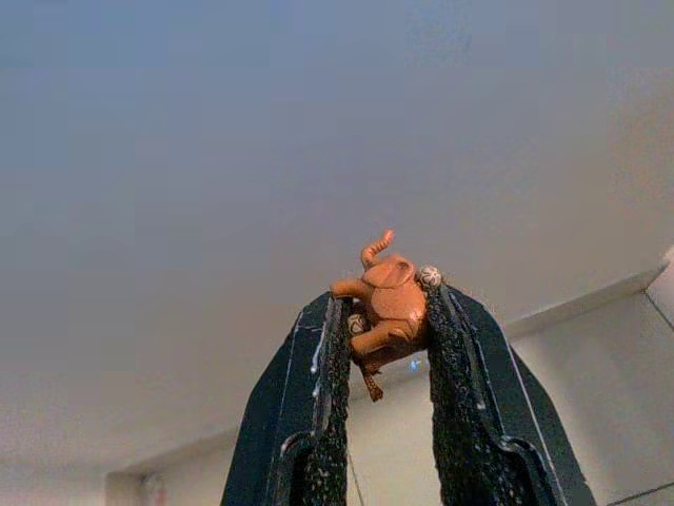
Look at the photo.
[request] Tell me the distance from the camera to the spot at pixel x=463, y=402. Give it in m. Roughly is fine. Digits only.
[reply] 0.08
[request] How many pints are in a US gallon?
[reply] 8 pints
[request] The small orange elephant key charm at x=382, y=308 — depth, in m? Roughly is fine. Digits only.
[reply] 0.10
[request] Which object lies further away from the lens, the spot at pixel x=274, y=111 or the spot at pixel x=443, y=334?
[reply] spot at pixel x=274, y=111
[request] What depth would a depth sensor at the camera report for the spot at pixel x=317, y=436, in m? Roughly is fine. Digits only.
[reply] 0.07
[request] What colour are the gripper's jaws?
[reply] The gripper's jaws are black.
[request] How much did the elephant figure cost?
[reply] I can't tell the elephant figure's price from the photo.
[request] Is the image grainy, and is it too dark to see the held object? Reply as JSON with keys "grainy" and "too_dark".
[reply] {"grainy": true, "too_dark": false}
